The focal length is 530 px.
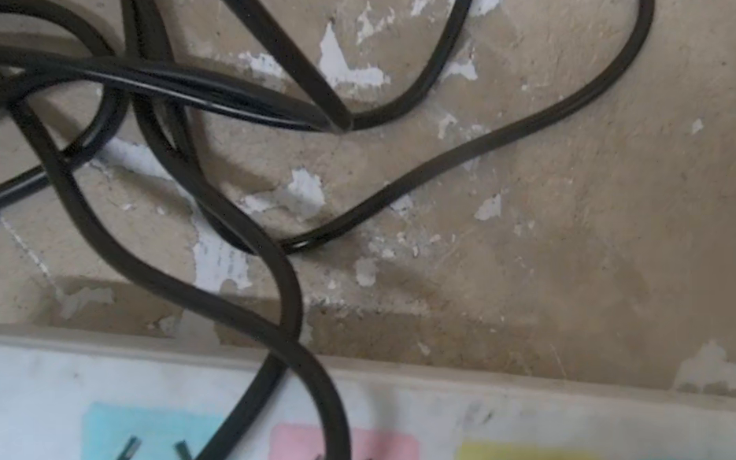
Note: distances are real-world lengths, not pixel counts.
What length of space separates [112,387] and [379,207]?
0.245ft

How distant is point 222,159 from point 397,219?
0.174 feet

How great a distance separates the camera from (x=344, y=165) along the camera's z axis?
165 millimetres

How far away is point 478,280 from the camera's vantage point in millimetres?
150

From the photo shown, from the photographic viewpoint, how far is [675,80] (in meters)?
0.145

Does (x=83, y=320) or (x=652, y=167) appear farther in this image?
(x=83, y=320)

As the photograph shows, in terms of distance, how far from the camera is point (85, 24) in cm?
18.2

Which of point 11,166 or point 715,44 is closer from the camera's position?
point 715,44

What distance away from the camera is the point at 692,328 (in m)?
0.133

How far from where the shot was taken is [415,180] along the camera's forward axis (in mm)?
155

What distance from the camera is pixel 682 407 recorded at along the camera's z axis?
10.5 cm

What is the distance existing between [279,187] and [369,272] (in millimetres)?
35

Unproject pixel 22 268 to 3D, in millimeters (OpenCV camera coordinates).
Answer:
(-94, 12, 182)

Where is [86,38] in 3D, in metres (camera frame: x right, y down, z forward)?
(-0.074, -0.047, 0.181)

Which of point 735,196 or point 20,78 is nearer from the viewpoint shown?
point 735,196

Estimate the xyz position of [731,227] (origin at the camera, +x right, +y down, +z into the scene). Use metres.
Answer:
(0.104, -0.002, 0.134)

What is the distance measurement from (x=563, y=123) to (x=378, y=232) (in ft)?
0.202

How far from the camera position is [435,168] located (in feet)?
0.508

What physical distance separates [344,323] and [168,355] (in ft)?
0.144

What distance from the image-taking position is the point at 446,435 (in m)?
0.116
